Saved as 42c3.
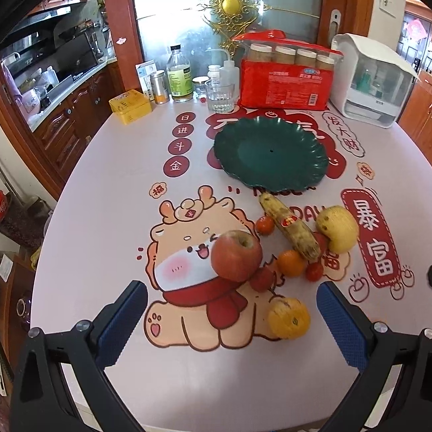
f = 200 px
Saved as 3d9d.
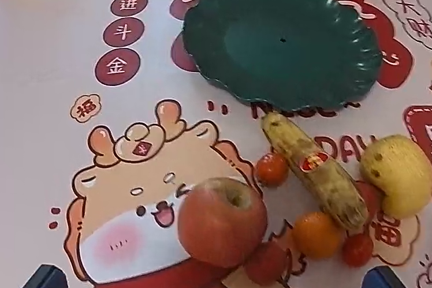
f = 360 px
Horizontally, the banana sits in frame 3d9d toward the right.
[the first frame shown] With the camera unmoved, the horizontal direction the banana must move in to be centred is left.
